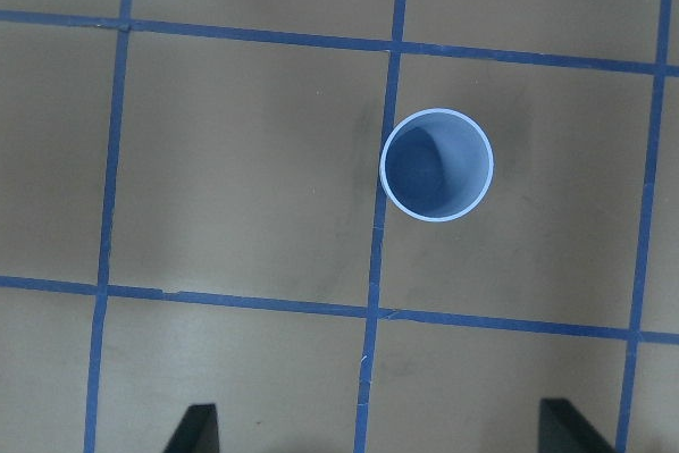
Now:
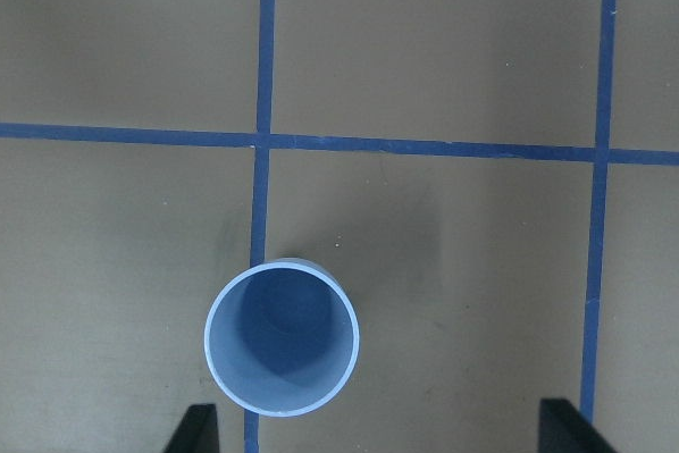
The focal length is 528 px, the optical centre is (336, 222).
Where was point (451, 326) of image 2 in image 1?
[536, 200]
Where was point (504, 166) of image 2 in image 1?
[584, 74]
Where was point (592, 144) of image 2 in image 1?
[653, 60]
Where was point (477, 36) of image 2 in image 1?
out of view
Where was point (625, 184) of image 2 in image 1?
[678, 93]
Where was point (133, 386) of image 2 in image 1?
[284, 236]
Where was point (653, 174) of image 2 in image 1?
out of view
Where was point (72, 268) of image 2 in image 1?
[241, 141]
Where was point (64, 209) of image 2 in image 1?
[238, 94]
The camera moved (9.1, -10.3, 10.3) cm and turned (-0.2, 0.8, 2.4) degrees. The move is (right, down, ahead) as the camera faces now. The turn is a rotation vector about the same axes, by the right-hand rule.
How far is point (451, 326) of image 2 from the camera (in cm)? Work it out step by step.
In image 1: (536, 200)
Lens distortion: small
With the camera's turn undone = (536, 200) rotated by (0.2, -0.8, -2.4) degrees = (527, 190)
Shift in y = 190 - 326 = -136 px
Pixels from centre = 190 - 222 = -32 px
Depth = (focal length × move down - pixels from centre × move ahead) / shift = (528 × (-10.3) - (-32) × 10.3) / (-136) = (-5438.4 - (-329.6)) / (-136) = -5108.8 / (-136) = 37.6 cm
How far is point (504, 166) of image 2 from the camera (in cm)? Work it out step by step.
In image 1: (584, 74)
Lens distortion: small
With the camera's turn undone = (584, 74) rotated by (0.2, -0.8, -2.4) degrees = (569, 63)
Shift in y = 63 - 166 = -103 px
Pixels from centre = 63 - 222 = -159 px
Depth = (focal length × move down - pixels from centre × move ahead) / shift = (528 × (-10.3) - (-159) × 10.3) / (-103) = (-5438.4 - (-1637.7)) / (-103) = -3800.7 / (-103) = 36.9 cm
